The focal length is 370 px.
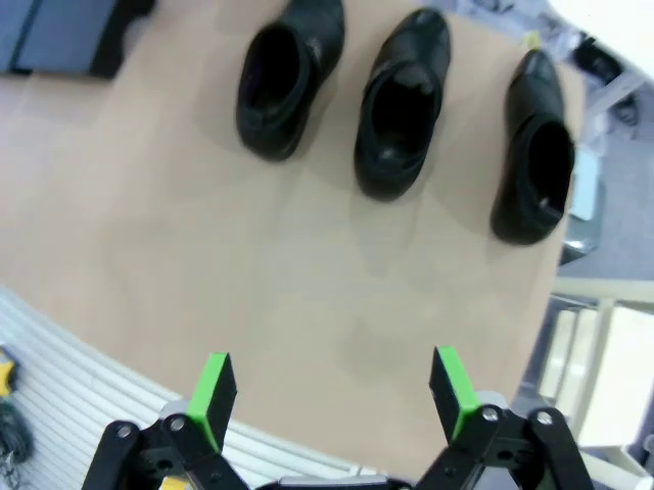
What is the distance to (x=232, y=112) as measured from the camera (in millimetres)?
430

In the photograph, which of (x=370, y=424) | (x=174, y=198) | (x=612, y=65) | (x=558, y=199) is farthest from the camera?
(x=612, y=65)

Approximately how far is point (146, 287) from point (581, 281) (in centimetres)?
87.1

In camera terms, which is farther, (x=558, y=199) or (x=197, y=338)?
(x=197, y=338)

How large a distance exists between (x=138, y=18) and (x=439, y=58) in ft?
1.445

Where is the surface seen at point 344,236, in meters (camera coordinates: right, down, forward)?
(0.021, -0.018, 0.411)

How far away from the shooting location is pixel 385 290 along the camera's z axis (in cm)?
40.3

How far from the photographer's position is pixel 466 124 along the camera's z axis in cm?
41.3

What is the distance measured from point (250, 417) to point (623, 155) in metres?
1.843

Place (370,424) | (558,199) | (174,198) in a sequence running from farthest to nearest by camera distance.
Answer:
1. (174,198)
2. (370,424)
3. (558,199)

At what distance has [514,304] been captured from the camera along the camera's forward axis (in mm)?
394

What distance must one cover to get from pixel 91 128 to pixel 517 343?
0.640 meters

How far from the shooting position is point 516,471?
0.283 feet

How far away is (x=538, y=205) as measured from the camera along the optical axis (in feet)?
1.020

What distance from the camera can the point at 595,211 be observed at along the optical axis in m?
0.827

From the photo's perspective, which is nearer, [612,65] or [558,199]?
[558,199]

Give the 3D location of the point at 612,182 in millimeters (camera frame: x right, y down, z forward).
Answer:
(1279, -314, 1282)

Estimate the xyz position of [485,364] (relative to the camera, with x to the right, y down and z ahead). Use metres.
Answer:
(0.186, 0.131, 0.391)

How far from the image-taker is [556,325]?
1.081 m

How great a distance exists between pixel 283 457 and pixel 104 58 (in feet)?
2.165

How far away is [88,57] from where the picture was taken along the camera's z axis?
38.1 centimetres

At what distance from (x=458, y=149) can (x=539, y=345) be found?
45.42 inches
